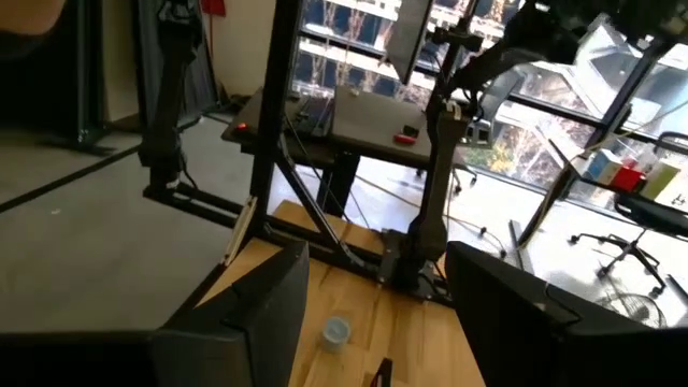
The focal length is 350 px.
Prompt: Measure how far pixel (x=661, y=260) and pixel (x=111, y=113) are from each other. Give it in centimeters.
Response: It's about 474.5 cm.

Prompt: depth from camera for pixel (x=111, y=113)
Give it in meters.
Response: 2.643 m.

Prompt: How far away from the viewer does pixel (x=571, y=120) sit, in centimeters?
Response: Looks like 347.2 cm.

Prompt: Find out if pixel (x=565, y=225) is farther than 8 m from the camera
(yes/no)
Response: no

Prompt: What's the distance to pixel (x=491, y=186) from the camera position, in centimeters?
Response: 361.6 cm, roughly.

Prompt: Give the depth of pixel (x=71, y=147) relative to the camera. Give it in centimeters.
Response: I'd estimate 234.4 cm.

